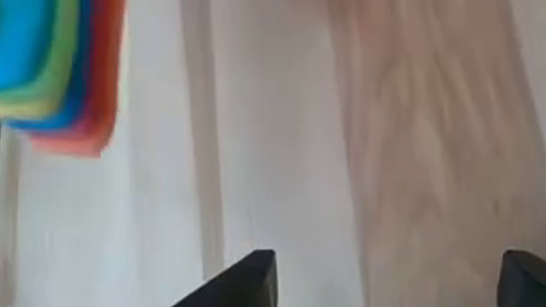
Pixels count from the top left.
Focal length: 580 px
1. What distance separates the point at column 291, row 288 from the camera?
14.3 centimetres
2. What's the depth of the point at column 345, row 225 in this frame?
13.6 centimetres
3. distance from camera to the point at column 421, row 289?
11.9 centimetres
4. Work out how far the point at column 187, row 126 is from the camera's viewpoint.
18.6 centimetres
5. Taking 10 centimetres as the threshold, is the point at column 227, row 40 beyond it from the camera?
Yes
